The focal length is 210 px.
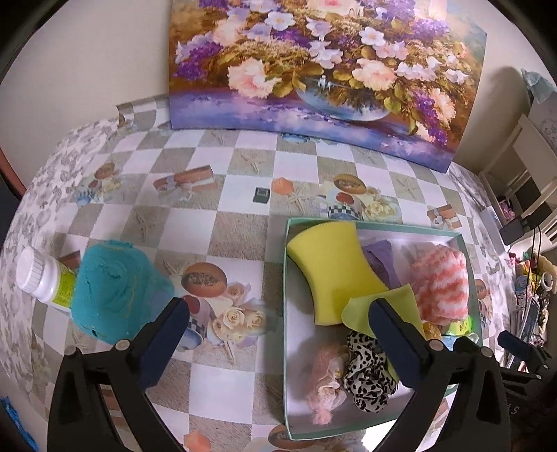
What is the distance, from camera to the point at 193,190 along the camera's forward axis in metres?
0.28

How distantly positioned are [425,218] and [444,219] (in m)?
0.06

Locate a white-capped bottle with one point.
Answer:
(43, 278)

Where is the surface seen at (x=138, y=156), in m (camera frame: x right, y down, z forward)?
(-0.252, -0.148, 0.304)

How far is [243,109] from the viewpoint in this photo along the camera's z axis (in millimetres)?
315

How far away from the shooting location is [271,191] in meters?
0.28

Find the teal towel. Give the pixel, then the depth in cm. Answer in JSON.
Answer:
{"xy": [115, 292], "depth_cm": 12.3}

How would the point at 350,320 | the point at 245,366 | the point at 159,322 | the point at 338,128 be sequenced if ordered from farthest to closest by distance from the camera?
the point at 338,128 > the point at 245,366 > the point at 350,320 > the point at 159,322

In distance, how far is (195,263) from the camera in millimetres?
232

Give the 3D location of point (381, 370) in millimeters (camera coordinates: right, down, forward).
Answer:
(90, 115, 143)

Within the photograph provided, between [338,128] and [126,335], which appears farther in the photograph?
[338,128]

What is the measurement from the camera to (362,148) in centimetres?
35.4

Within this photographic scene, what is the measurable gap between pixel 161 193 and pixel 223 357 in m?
0.23

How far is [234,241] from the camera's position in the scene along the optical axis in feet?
0.81

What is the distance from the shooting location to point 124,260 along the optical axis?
13.6cm

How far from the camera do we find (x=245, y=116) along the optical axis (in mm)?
325

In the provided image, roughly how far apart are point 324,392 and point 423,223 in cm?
29.0

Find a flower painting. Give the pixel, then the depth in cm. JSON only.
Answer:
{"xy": [323, 70], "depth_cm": 25.7}

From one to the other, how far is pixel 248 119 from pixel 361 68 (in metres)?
0.22

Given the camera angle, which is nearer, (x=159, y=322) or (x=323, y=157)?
(x=159, y=322)
